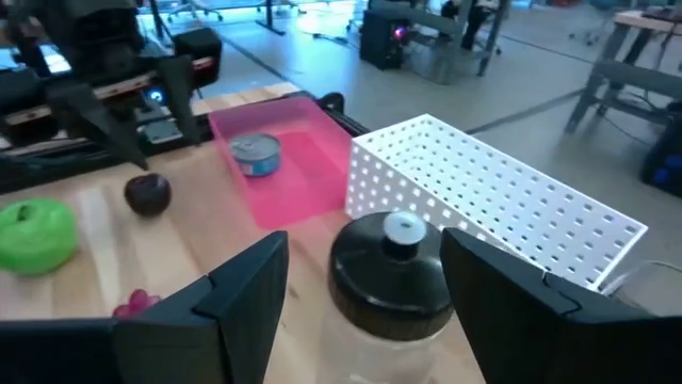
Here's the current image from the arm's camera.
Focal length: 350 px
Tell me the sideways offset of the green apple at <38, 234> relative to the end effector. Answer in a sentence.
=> Lining my fingers up with the green apple at <38, 234> takes a sideways move of 32.4 cm left.
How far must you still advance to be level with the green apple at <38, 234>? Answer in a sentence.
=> The fingertips would draw even with the green apple at <38, 234> after a forward move of 22.3 cm.
